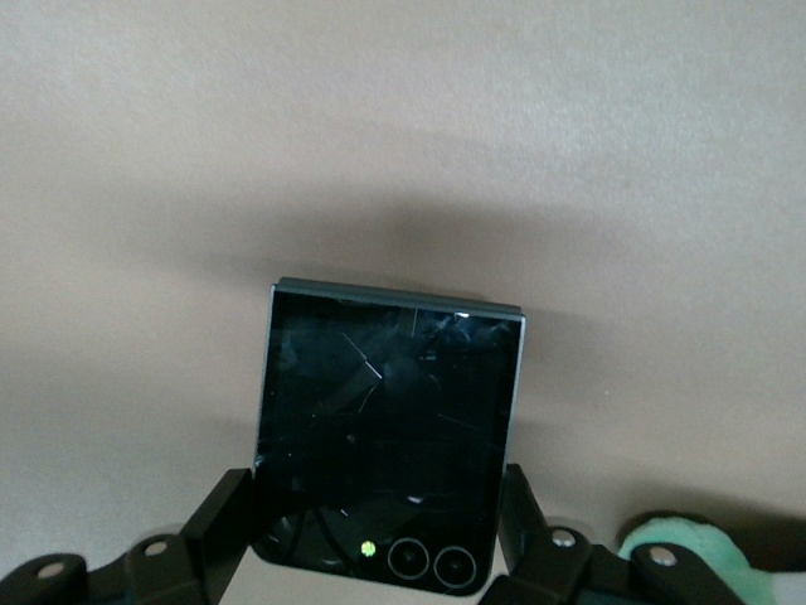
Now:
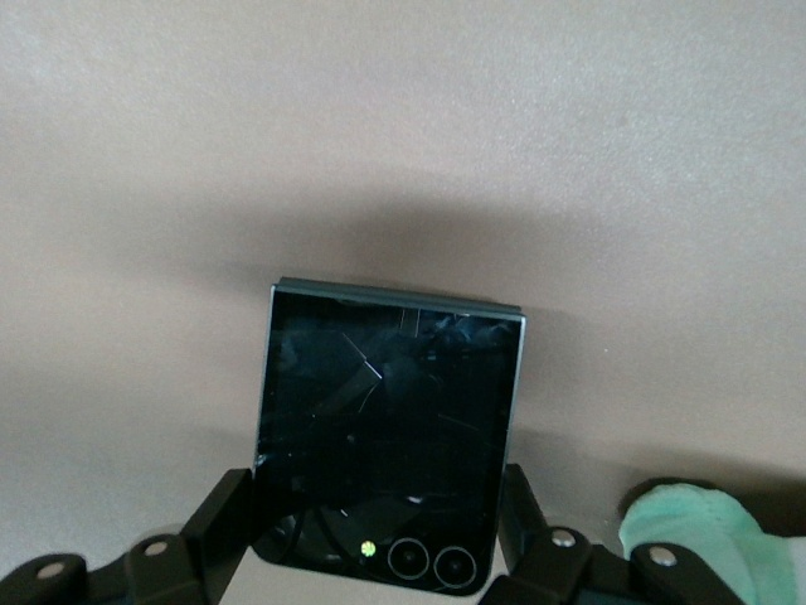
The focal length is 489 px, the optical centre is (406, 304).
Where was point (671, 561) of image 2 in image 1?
on the gripper
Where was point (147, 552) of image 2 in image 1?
on the gripper
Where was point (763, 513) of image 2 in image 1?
[752, 551]
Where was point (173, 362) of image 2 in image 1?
[180, 361]
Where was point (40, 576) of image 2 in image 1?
on the gripper
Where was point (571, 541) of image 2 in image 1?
on the gripper
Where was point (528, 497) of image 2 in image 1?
on the gripper
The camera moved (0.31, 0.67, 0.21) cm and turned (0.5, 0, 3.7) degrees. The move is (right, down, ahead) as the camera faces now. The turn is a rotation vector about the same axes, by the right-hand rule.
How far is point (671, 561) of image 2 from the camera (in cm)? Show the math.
Match in image 1: it moves with the camera, so can't triangulate
Depth ≈ 9.7 cm
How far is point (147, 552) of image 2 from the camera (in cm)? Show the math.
Match in image 1: it moves with the camera, so can't triangulate
Depth ≈ 10.6 cm
